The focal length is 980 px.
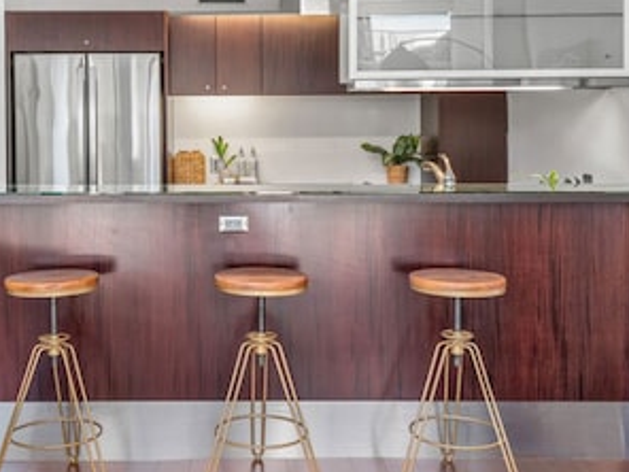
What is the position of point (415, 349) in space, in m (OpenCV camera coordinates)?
(0.41, 0.47, 4.15)

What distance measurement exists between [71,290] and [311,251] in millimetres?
1029

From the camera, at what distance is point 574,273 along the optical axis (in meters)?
4.16

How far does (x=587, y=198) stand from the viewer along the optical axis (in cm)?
394

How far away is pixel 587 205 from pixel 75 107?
3.58 metres

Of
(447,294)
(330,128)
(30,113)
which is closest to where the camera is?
(447,294)

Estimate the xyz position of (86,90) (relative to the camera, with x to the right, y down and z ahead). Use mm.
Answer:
(-1523, -970, 6409)

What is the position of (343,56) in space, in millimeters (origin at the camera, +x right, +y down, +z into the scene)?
(137, -866, 4718)

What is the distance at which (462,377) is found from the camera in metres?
4.16

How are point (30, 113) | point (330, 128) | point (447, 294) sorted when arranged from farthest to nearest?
1. point (330, 128)
2. point (30, 113)
3. point (447, 294)

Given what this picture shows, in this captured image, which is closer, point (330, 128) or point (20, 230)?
point (20, 230)

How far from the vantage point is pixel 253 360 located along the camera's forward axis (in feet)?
13.4

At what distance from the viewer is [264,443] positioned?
4070 millimetres

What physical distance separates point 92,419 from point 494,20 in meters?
2.43

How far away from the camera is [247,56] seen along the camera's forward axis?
277 inches

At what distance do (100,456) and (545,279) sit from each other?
196 cm

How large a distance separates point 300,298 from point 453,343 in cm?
67

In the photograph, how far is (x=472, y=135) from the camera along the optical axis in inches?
275

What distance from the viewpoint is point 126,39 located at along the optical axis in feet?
21.8

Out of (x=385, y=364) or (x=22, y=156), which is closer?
(x=385, y=364)

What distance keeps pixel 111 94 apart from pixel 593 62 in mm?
3407

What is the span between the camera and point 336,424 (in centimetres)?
413
